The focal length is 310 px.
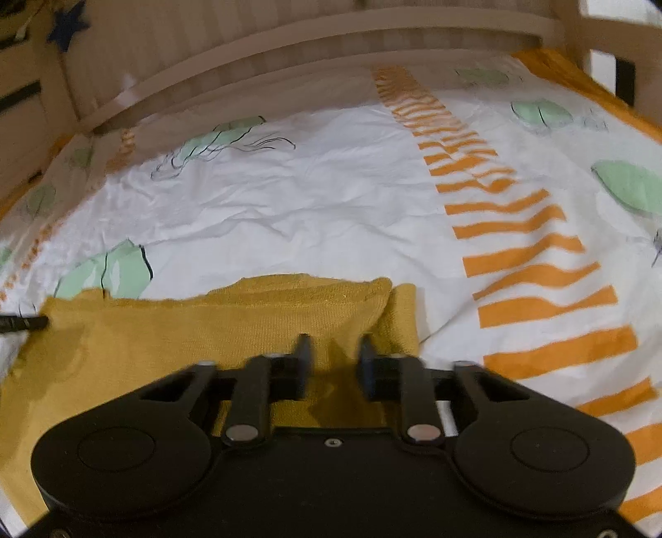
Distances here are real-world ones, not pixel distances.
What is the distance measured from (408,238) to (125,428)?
19.4 centimetres

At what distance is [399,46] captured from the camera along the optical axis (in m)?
0.709

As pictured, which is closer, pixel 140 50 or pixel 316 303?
pixel 316 303

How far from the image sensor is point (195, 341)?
0.571 feet

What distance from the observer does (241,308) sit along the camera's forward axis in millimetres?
188

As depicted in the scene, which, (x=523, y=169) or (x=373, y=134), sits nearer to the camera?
(x=523, y=169)

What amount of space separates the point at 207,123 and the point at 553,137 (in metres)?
0.791

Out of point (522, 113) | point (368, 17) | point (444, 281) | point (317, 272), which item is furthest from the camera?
point (368, 17)

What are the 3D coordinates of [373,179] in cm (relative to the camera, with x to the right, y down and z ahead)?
(3.6, -8.5, 27.7)

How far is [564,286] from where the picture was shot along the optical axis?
5.70 inches

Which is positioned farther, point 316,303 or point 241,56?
point 241,56

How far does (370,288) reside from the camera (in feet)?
0.552

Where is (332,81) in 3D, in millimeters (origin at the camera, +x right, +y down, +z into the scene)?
(-6, -473, 665)

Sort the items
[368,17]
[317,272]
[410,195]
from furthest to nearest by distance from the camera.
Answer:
[368,17] > [410,195] > [317,272]

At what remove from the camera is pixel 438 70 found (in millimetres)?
604

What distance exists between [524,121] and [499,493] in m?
0.469

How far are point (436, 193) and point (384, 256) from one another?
0.088 metres

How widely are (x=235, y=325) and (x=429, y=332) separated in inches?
4.41

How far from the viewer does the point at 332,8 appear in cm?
65.0

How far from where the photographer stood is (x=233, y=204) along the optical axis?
305 millimetres

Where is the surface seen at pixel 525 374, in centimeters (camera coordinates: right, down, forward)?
(9.0, 4.9, 12.0)

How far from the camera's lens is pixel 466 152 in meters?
0.294

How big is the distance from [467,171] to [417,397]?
25.1 cm
